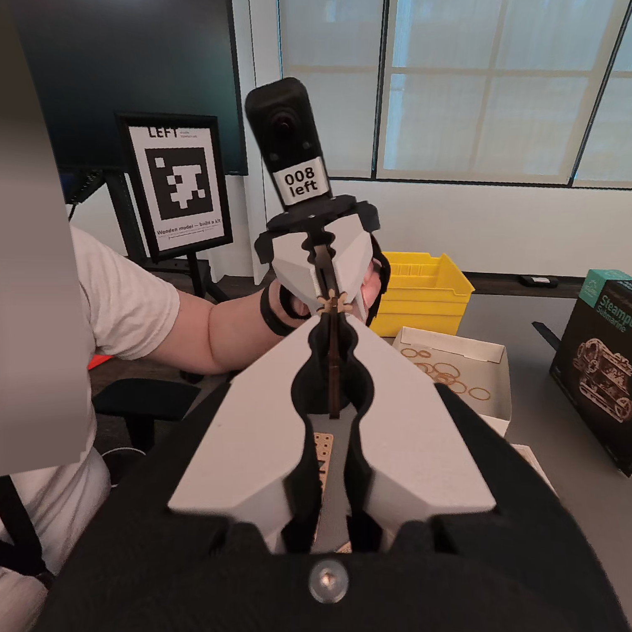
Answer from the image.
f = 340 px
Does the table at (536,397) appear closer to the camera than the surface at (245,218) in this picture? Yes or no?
Yes.
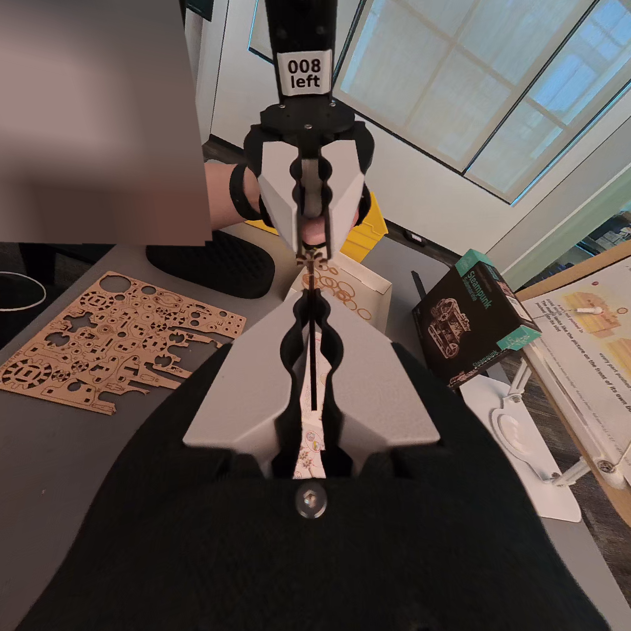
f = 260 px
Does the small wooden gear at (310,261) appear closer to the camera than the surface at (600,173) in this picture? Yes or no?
Yes.
